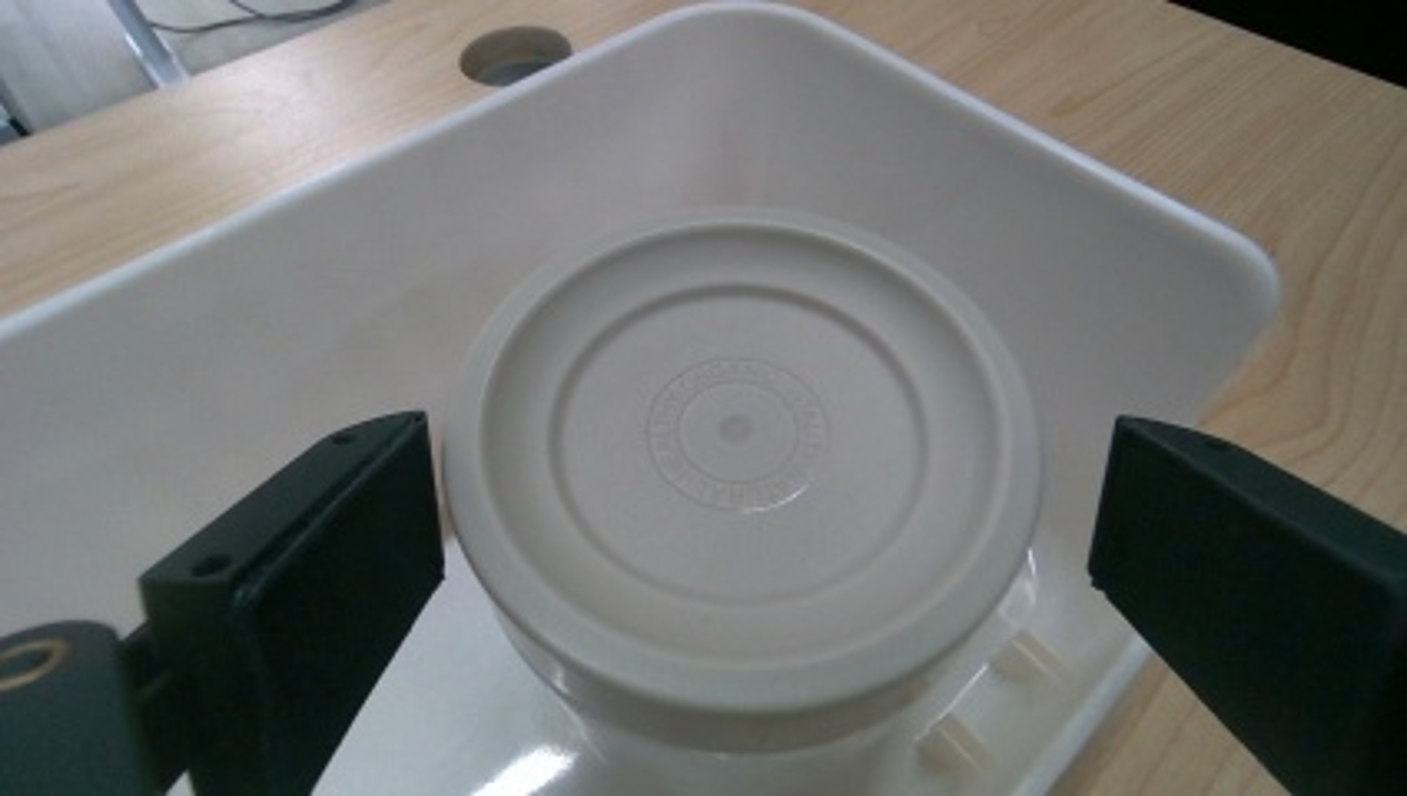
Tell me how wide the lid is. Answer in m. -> ~0.072 m
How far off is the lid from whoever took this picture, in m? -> ~0.097 m
